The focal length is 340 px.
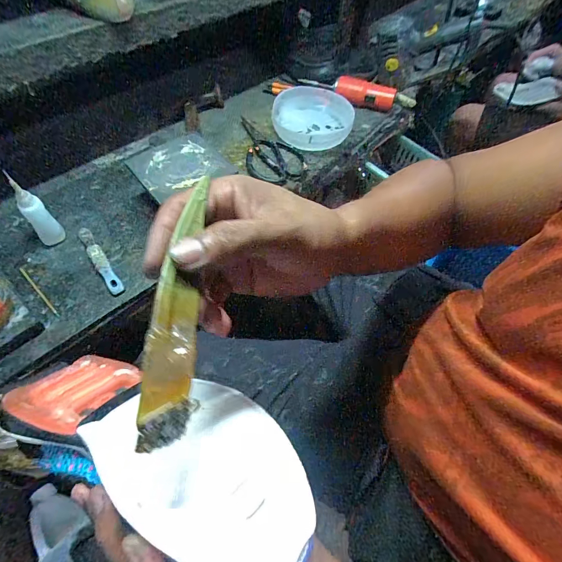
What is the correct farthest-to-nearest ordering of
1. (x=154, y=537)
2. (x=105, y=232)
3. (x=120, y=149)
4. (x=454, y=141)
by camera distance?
(x=454, y=141)
(x=120, y=149)
(x=105, y=232)
(x=154, y=537)

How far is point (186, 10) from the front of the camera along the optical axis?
519 mm

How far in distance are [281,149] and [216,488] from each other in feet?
1.787

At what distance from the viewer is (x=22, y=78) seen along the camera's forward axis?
420 millimetres

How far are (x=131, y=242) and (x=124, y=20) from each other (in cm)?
29.5

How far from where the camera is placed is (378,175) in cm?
73.7

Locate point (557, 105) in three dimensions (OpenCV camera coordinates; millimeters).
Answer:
(720, -455, 883)

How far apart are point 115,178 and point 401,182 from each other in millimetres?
460

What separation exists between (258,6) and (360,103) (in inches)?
9.80

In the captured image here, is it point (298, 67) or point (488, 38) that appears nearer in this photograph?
point (298, 67)

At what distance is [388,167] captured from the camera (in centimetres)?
79.8

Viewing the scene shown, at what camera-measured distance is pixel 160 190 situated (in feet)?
1.468

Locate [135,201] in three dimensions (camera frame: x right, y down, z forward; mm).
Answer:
(-234, -128, 544)

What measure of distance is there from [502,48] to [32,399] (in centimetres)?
137.7

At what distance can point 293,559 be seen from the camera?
0.508ft

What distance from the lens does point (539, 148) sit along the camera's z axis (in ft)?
0.984

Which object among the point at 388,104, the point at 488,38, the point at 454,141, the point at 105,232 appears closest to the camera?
the point at 105,232

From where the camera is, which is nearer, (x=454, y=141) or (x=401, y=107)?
(x=401, y=107)

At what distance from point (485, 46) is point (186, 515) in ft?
4.028

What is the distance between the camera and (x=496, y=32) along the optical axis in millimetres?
897

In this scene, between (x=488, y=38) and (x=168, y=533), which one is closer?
(x=168, y=533)

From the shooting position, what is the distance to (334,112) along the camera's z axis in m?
0.644

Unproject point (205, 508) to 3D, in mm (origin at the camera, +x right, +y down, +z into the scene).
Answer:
(-35, 107, 159)
